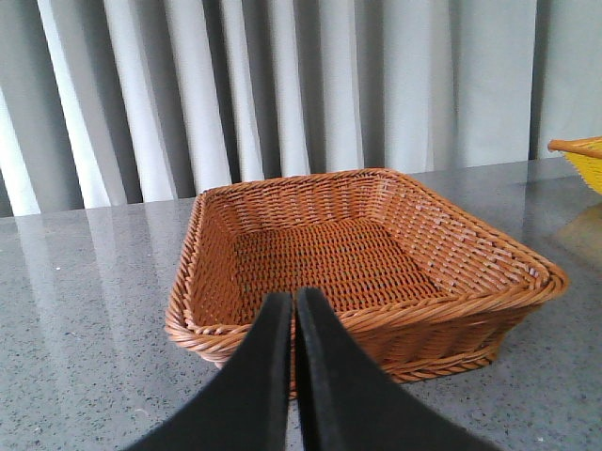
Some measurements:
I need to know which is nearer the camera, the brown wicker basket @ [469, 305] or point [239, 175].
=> Closer: the brown wicker basket @ [469, 305]
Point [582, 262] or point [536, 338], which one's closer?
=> Point [536, 338], by the look of it.
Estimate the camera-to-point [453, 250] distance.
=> I'd say 38.7 centimeters.
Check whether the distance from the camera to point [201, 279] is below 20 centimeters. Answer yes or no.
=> no
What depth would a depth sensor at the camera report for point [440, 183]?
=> 74.2 centimeters, roughly.
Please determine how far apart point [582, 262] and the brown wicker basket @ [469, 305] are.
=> It comes to 25.2 centimeters.
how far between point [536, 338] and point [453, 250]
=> I'd say 9.0 centimeters.
